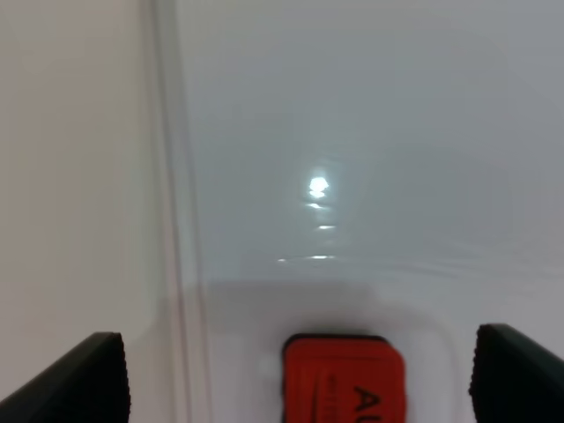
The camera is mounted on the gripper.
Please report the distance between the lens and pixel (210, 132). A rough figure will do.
0.26 m.

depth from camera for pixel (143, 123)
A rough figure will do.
0.26 m.

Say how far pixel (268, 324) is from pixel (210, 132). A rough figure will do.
0.10 m.

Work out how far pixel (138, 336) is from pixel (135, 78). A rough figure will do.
0.12 m.

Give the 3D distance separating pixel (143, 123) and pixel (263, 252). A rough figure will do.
0.08 m.

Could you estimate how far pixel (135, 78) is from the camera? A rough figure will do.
0.26 m.

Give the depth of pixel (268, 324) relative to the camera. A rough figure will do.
0.26 m.

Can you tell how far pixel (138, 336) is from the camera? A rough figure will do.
0.25 m.

